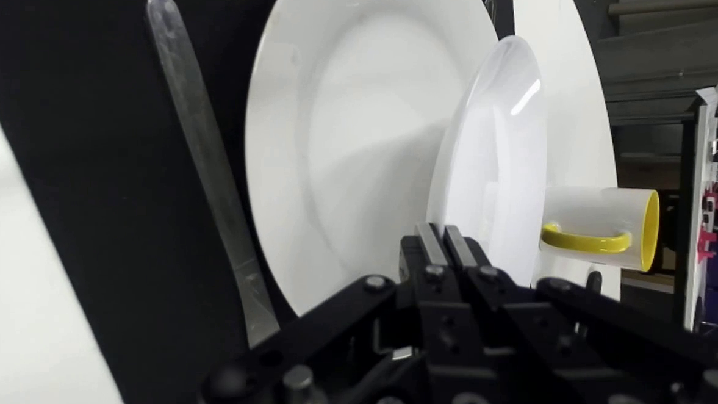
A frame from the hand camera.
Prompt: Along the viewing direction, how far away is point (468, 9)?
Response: 0.276 metres

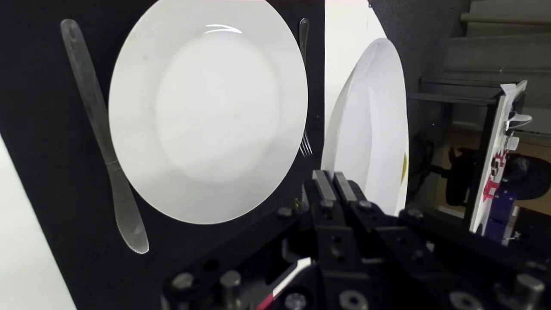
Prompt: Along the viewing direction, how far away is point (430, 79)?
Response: 2.794 metres

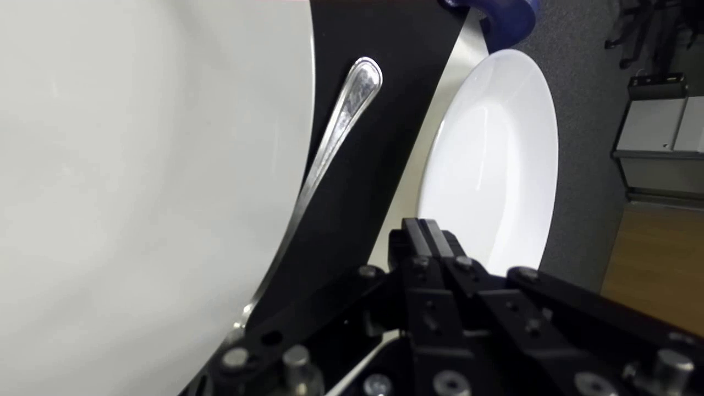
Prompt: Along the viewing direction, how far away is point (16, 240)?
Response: 0.099 metres

